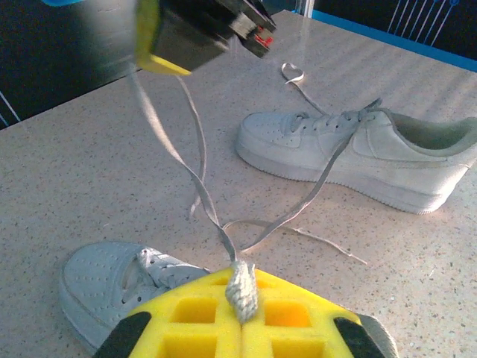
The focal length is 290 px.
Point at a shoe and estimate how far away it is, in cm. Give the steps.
Location: (406, 162)
Edges: (235, 144), (469, 168)
Apparent size = √((469 − 235)² + (168 − 144)²) = 235 px
Actual size ≈ 27.4 cm
Distance from the camera = focal length × actual size ÷ apparent size = 290 × 27.4 ÷ 235 = 33.8 cm
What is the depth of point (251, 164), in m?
0.41
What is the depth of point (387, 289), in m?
0.30
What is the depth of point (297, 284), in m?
0.30
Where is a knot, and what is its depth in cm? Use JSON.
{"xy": [241, 291], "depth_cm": 7.3}
